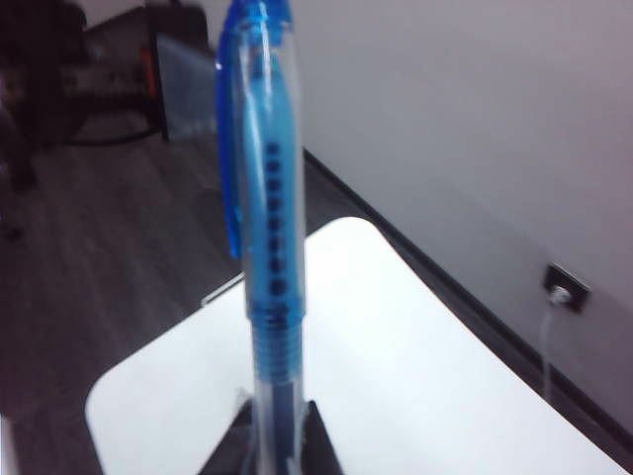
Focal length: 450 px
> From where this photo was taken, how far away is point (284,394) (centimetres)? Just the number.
9.1
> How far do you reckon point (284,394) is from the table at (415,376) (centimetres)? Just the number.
47.9
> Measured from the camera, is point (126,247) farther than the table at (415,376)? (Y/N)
Y
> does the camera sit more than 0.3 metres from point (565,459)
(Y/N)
Y
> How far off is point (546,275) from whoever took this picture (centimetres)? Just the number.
91.8
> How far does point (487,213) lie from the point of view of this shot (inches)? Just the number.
38.6
